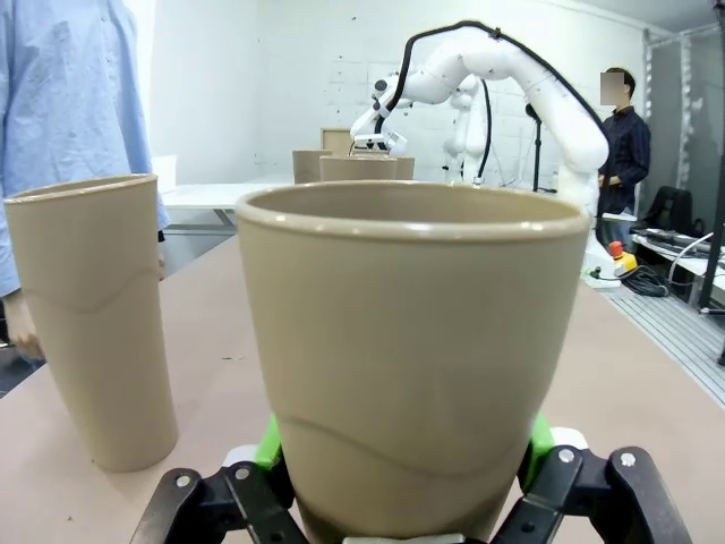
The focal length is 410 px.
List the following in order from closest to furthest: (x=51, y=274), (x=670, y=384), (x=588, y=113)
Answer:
(x=51, y=274) → (x=670, y=384) → (x=588, y=113)

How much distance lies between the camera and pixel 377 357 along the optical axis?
64 mm

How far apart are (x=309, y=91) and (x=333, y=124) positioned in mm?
362

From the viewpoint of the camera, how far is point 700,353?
0.605 metres

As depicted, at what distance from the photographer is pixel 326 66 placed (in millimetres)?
3201

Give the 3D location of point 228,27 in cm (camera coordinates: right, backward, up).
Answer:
(-96.8, -242.5, 179.8)

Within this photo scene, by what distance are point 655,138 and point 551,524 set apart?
4576mm

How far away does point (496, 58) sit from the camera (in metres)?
0.813

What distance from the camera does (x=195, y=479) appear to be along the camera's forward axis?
88 mm

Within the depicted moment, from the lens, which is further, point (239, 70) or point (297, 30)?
point (297, 30)

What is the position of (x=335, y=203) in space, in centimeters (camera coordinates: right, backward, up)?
(-0.8, -11.4, 2.2)

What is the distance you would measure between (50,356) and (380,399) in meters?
0.191

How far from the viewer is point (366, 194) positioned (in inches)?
4.64

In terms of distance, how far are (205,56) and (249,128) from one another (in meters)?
0.929

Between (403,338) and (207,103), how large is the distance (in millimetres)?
2728

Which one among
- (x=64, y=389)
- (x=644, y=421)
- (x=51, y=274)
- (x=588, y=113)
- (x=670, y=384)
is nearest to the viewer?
(x=51, y=274)

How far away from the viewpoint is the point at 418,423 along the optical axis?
0.069 metres

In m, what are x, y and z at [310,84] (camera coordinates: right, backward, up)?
(-0.461, -3.248, 1.690)

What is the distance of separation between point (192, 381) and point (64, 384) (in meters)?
0.131

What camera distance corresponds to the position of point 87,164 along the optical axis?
1.718 ft

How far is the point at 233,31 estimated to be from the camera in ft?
8.245

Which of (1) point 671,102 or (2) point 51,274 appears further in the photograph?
(1) point 671,102

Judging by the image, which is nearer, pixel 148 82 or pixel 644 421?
pixel 644 421
